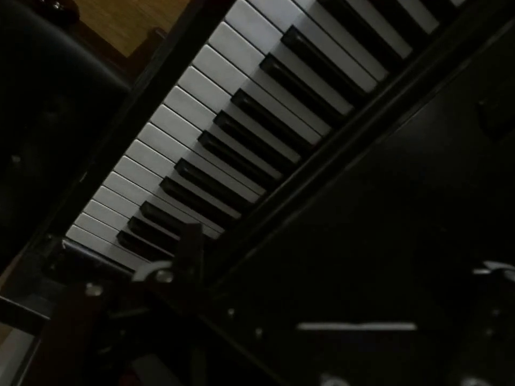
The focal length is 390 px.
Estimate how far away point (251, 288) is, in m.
0.43
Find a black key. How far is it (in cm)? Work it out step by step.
Location: (295, 41)
Opposite edges: (286, 33), (363, 103)
Size in pixels = √((363 − 286)² + (103 − 33)²) = 104 px
Physical size ≈ 9.7 cm
Depth = focal length × physical size ÷ size in pixels = 390 × 9.7 ÷ 104 = 36.4 cm
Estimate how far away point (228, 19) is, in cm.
33.0
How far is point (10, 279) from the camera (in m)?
0.46
